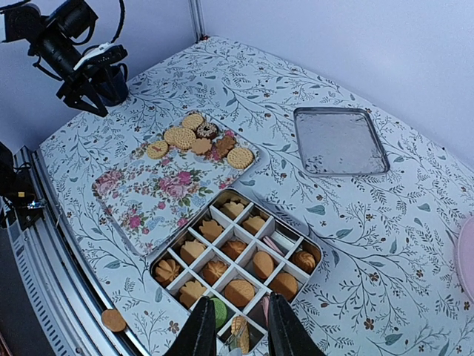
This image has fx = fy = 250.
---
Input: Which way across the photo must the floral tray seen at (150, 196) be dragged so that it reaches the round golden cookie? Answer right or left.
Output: right
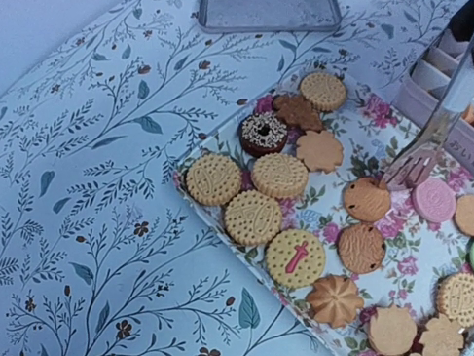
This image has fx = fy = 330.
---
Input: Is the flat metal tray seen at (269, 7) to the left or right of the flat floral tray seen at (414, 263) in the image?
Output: left
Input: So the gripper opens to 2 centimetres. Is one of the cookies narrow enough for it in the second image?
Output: no
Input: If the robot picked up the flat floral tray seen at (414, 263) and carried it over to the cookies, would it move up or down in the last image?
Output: up
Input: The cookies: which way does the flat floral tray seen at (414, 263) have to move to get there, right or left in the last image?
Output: left
